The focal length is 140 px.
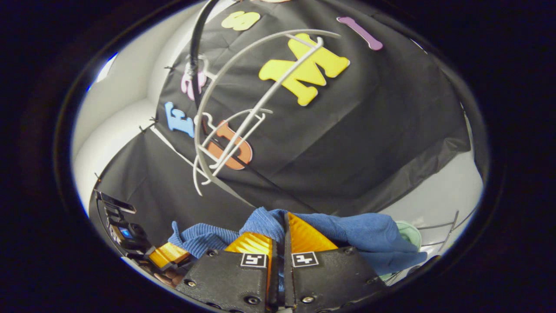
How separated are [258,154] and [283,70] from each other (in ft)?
1.79

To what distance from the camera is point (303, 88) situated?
54.9 centimetres

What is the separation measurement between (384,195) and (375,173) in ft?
1.12

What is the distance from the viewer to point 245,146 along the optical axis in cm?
80.6

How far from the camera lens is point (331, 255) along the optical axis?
0.203 ft

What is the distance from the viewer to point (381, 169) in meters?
0.74

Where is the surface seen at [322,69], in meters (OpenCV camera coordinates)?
(0.194, -0.454, 0.476)

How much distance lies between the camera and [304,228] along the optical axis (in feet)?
0.36

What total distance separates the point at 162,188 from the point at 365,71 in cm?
134.8

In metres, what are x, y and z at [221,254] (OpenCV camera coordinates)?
(-0.036, 0.068, 0.062)

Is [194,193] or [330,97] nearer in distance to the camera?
[330,97]

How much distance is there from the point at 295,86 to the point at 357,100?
30.4 cm

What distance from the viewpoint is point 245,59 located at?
50.8 centimetres

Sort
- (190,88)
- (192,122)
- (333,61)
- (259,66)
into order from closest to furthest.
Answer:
(333,61) → (259,66) → (190,88) → (192,122)

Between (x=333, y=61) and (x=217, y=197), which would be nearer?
(x=333, y=61)

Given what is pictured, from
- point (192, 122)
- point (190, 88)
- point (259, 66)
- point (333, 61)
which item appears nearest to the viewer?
point (333, 61)

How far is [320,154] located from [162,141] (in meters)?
1.23

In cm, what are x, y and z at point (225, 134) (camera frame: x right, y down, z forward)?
(-32.4, -17.5, 78.6)

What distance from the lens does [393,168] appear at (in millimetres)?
715

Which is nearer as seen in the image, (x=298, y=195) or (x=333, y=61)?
(x=333, y=61)

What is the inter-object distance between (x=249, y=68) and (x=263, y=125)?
0.35 metres

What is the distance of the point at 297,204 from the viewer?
1029 millimetres

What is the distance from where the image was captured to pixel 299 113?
2.079ft
